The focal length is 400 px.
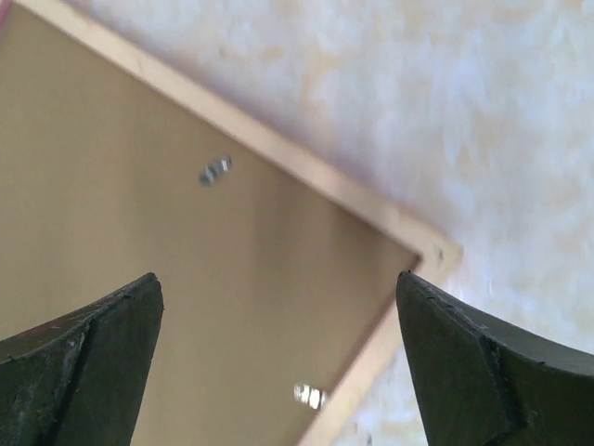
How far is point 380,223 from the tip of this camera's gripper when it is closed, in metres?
0.111

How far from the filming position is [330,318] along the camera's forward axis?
24.7cm

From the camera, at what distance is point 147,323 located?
0.422 feet

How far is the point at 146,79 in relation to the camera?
0.258 metres

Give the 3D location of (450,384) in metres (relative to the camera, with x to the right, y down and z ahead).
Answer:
(0.039, 0.041, 0.101)

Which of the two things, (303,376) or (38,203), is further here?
(38,203)

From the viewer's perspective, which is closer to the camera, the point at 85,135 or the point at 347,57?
the point at 347,57

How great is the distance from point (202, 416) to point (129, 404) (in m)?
0.164

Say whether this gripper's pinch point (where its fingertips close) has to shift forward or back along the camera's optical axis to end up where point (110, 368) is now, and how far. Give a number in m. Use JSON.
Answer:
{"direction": "back", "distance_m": 0.047}

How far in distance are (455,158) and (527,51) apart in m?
0.071

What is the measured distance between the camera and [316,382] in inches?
9.81

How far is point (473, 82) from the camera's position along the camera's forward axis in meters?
0.233

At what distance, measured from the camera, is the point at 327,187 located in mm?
245

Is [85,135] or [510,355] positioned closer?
[510,355]

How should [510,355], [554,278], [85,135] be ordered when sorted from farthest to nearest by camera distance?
1. [85,135]
2. [554,278]
3. [510,355]

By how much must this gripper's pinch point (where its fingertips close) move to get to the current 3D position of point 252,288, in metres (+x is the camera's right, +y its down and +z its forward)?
(-0.021, 0.020, 0.104)

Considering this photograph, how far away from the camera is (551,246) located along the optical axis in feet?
0.753

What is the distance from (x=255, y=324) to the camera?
25.3cm

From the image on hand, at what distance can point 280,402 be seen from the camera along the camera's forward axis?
0.828ft

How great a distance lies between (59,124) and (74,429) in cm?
24.2

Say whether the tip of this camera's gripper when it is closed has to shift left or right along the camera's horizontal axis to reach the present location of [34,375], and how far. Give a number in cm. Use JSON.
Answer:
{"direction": "left", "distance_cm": 4.1}

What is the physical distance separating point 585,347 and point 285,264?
17.9 cm

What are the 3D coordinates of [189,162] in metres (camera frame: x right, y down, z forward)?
(-0.069, -0.039, 0.256)

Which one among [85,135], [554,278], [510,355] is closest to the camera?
[510,355]

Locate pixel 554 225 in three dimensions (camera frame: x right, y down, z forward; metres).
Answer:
(0.147, 0.001, 0.229)

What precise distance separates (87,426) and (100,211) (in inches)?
7.91

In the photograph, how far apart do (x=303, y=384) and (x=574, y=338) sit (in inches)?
6.29
